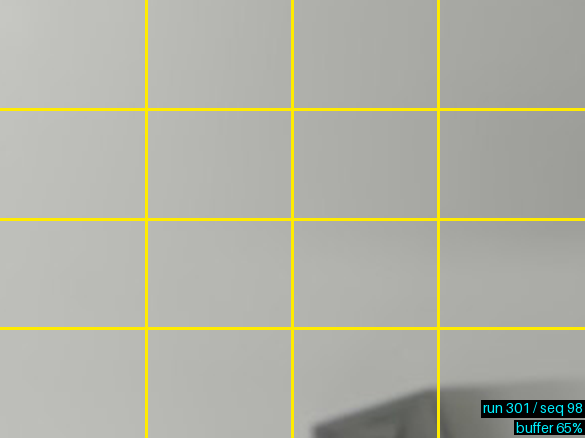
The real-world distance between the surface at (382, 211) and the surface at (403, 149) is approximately 2.7 centimetres.
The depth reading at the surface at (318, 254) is 41.5 centimetres.
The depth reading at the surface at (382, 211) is 40.9 centimetres.
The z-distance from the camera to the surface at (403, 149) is 40.0 centimetres.
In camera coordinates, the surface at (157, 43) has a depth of 38.4 centimetres.
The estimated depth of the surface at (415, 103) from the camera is 39.4 centimetres.
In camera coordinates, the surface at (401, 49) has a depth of 38.6 centimetres.
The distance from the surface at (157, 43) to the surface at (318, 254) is 10.6 centimetres.
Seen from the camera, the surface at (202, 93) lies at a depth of 39.1 centimetres.
